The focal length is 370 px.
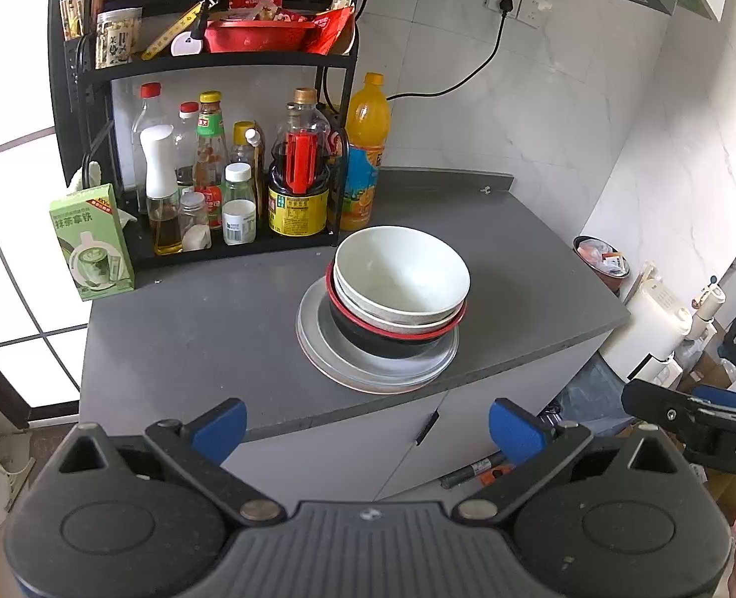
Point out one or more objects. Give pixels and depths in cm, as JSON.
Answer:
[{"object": "green carton", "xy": [94, 245], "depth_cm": 41.5}, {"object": "plates", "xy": [378, 369], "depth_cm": 42.7}, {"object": "worktop", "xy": [189, 339], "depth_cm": 45.9}, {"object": "bowls", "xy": [403, 275], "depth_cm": 49.9}]

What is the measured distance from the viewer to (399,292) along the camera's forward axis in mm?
498

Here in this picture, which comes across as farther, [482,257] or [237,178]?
[482,257]

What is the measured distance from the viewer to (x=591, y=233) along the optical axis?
4.353ft

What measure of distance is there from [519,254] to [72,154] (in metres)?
0.941

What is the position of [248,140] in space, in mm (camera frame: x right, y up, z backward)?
(-185, 247, -518)

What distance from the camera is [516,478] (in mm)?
68

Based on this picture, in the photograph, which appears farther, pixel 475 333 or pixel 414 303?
pixel 475 333

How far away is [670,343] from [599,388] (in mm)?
260

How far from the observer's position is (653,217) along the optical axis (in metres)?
1.044

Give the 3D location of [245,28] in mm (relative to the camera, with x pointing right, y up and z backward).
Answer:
(-166, 370, -386)

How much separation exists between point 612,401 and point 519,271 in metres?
0.561

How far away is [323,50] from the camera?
43.5 centimetres

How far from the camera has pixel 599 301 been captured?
2.317 feet

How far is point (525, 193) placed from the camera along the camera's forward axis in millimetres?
1087

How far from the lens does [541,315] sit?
63.0 centimetres

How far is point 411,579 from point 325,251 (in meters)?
0.622

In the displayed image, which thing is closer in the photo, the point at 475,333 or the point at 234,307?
the point at 234,307
